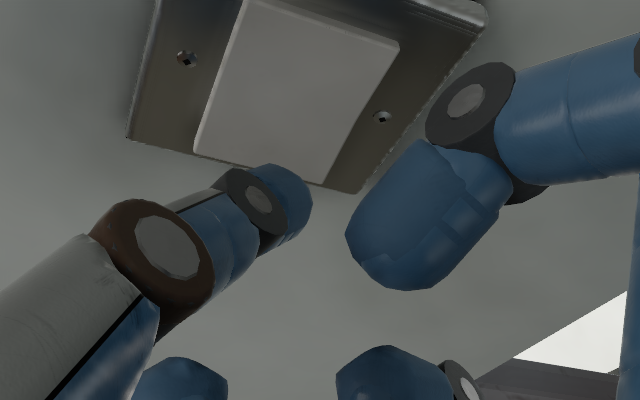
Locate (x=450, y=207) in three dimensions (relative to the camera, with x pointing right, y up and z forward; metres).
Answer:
(0.023, -0.001, 0.108)

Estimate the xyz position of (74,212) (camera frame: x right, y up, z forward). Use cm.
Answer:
(-9.9, -0.5, 24.7)

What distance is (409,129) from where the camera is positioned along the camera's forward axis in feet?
0.691

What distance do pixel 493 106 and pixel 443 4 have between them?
2.60 inches

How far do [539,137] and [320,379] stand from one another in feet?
1.092

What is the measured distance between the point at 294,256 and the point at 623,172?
19.4cm

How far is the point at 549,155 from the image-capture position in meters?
0.098

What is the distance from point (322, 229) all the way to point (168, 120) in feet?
0.300

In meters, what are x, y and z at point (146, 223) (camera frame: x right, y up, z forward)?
(-0.028, -0.004, 0.099)

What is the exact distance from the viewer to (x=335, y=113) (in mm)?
183

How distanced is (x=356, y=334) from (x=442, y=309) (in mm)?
53

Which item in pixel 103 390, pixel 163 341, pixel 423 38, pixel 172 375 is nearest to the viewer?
pixel 103 390

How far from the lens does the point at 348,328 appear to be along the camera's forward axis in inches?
13.37

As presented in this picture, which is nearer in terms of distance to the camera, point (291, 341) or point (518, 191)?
point (518, 191)

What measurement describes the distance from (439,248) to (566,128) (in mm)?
30

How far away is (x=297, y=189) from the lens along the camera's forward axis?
0.159m

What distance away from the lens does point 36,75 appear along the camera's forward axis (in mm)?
188

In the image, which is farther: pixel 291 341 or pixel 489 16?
pixel 291 341

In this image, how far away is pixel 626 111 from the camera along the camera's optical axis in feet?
0.282

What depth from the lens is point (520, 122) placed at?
0.100m

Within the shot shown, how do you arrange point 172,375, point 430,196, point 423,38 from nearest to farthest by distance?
point 430,196 → point 172,375 → point 423,38

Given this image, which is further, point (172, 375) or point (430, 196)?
point (172, 375)

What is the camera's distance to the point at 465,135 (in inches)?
4.17
